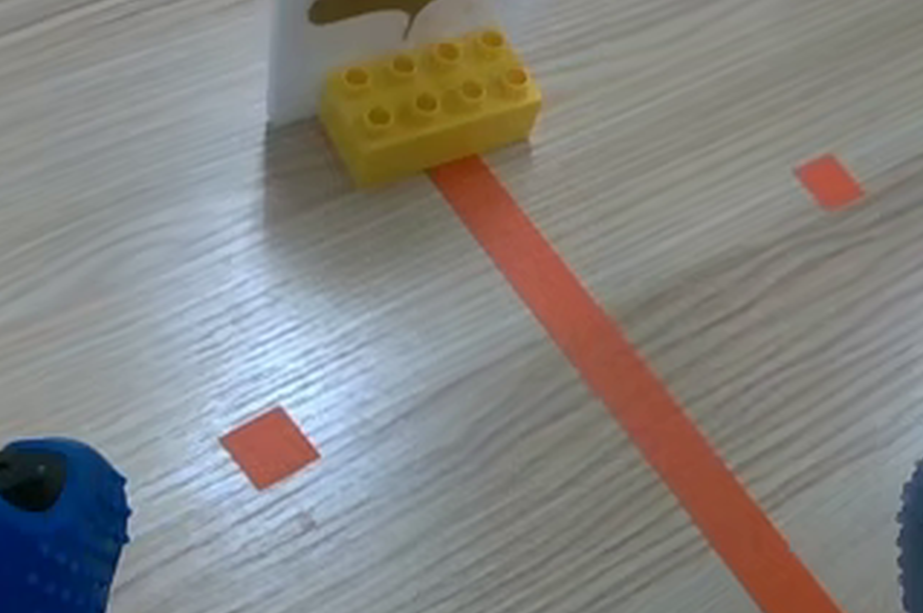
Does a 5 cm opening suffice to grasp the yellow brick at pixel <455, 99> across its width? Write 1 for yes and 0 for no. 1
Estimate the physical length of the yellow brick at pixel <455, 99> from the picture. 6.7 cm
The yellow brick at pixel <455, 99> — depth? 35.6 cm
